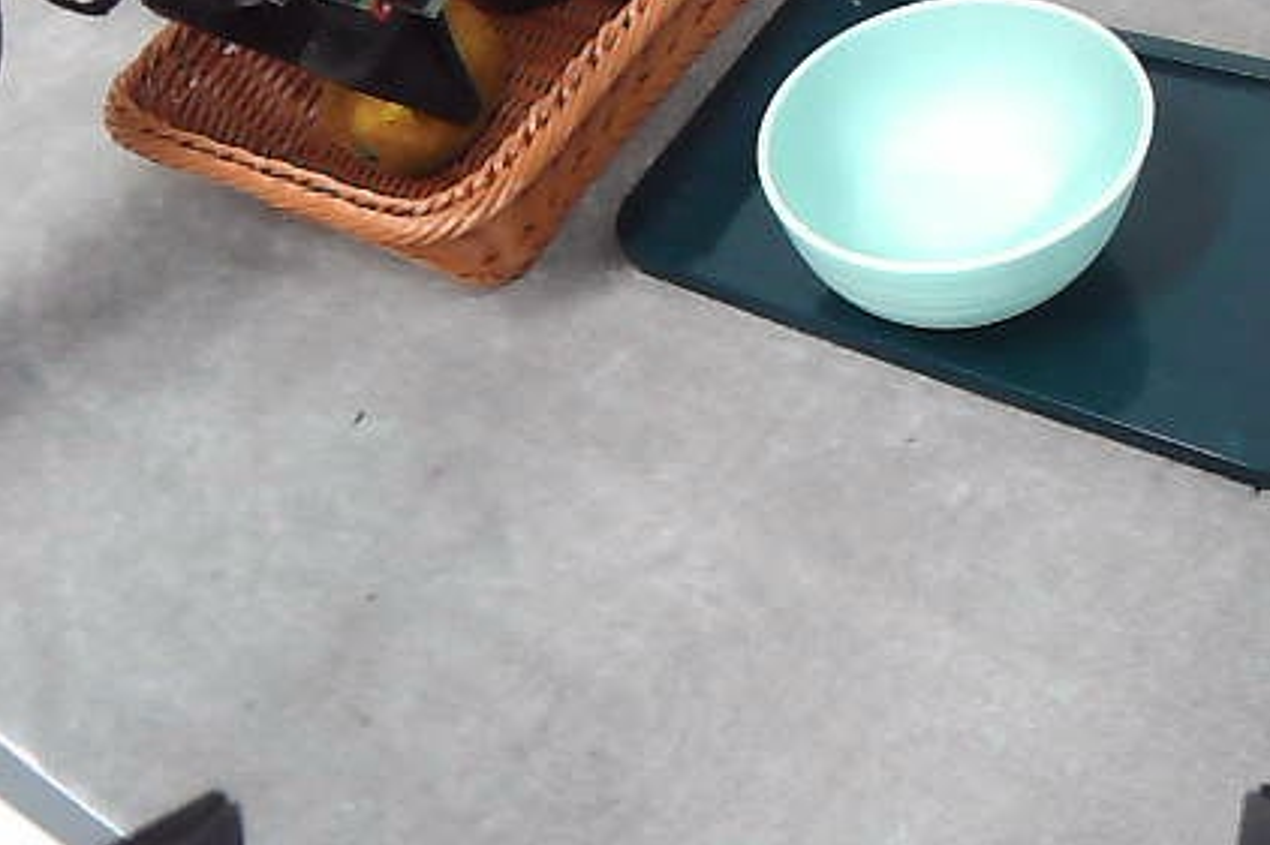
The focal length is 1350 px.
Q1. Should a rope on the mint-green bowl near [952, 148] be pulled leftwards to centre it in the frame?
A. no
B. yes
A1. B

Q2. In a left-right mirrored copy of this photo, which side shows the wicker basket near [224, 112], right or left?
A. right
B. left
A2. A

